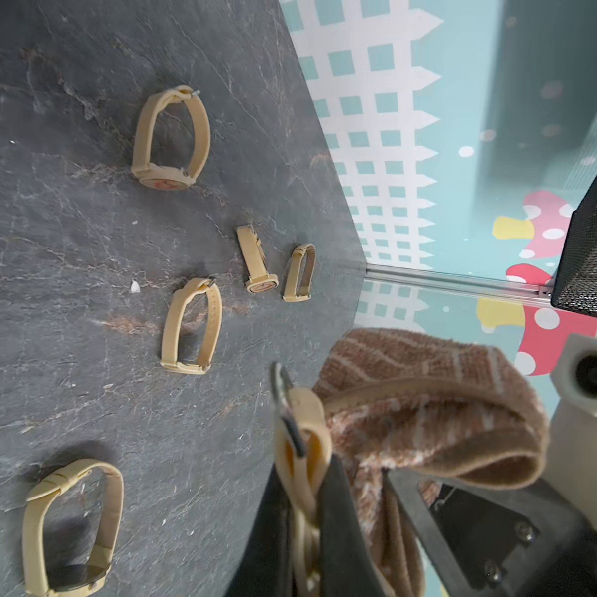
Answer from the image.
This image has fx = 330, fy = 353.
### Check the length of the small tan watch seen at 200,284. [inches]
roughly 3.1 inches

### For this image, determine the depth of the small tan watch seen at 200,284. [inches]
roughly 11.4 inches

